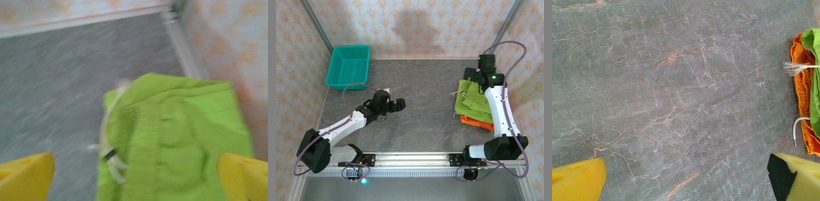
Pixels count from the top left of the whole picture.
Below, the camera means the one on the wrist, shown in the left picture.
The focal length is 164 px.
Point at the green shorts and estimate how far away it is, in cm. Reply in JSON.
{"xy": [176, 138], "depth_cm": 26.9}
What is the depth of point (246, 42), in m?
0.331
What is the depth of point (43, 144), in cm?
34.6
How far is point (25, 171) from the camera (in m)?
0.071
